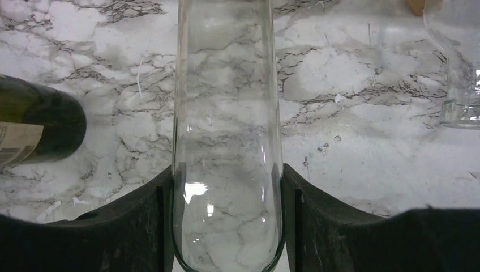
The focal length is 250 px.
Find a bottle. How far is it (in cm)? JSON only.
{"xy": [42, 116], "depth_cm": 19.8}
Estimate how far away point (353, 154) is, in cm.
22.3
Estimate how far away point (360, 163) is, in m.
0.222
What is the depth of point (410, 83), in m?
0.219
